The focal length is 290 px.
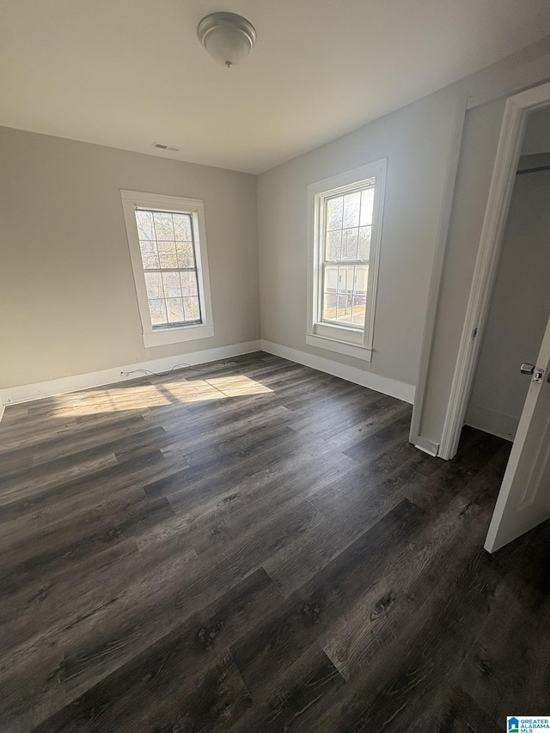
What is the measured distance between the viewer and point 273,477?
6.68 ft

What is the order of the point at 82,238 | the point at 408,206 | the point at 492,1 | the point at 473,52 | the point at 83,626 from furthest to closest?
the point at 82,238
the point at 408,206
the point at 473,52
the point at 492,1
the point at 83,626

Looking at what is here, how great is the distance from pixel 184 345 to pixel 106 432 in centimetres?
192

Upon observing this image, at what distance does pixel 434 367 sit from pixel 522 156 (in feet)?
5.14

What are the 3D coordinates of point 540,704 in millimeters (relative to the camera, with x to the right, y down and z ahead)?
(875, 1111, 958)

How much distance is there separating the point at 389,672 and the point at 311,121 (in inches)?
151

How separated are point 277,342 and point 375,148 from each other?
2.78 m

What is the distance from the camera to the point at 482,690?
1.00 meters

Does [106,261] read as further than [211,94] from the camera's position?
Yes

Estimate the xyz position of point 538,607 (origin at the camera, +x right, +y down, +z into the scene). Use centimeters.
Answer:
(112, 102, 124)

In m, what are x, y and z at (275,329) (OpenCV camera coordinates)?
(0.01, -0.61, 4.78)

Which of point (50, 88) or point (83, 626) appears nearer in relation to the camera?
point (83, 626)

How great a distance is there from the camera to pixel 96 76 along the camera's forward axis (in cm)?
202

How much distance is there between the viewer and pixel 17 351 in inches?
125

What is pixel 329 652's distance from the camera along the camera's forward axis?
1.10 meters

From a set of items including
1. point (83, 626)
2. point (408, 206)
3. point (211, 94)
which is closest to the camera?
point (83, 626)

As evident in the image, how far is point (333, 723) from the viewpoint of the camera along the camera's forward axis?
93 centimetres

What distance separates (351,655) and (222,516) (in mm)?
901

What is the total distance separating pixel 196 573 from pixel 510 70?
3305 mm

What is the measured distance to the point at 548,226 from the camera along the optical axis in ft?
6.65

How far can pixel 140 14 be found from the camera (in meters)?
1.55

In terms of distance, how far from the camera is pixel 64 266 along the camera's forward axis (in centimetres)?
326

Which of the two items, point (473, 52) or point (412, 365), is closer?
point (473, 52)
